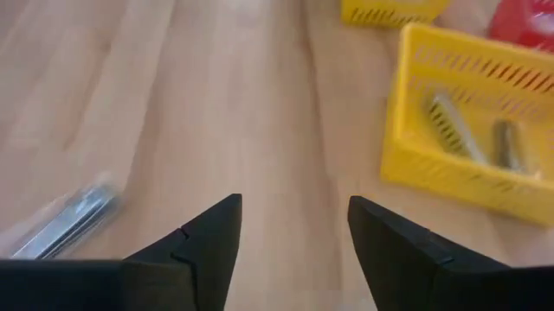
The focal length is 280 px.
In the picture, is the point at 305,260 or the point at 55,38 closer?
the point at 305,260

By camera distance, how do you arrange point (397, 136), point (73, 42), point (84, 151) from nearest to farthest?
point (397, 136) → point (84, 151) → point (73, 42)

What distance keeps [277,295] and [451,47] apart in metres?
0.209

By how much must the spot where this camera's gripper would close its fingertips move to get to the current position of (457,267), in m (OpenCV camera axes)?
(0.027, 0.004, -0.053)

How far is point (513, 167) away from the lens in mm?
202

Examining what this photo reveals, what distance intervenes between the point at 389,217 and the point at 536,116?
0.758ft

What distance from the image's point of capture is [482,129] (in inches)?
8.95

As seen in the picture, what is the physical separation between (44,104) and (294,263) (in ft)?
0.731

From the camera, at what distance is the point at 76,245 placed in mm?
168

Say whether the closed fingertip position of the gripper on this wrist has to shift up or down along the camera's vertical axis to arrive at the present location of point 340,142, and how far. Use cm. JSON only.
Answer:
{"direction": "up", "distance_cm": 3.0}

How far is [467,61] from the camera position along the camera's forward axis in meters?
0.208

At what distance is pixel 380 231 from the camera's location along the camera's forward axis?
3.17 inches

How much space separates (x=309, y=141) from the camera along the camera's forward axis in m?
0.215

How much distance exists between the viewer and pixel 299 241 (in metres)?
0.178

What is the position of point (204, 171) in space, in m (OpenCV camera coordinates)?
(-0.049, 0.010, 0.197)

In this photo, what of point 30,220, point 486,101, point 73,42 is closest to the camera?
point 30,220

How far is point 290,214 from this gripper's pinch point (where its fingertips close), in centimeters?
7.9

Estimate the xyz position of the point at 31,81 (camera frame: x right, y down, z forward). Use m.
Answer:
(-0.198, -0.062, 0.227)

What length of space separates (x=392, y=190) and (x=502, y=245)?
77mm

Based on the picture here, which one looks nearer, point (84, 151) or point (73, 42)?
point (84, 151)

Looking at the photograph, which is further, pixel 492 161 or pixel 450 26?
pixel 450 26

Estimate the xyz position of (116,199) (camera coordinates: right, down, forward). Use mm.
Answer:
(-103, 28, 184)

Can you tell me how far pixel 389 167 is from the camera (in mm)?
182

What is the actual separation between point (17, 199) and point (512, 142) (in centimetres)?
35.2

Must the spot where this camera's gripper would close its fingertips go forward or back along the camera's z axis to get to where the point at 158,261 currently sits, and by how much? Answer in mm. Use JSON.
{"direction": "back", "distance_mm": 51}

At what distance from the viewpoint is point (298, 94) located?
23.8 centimetres
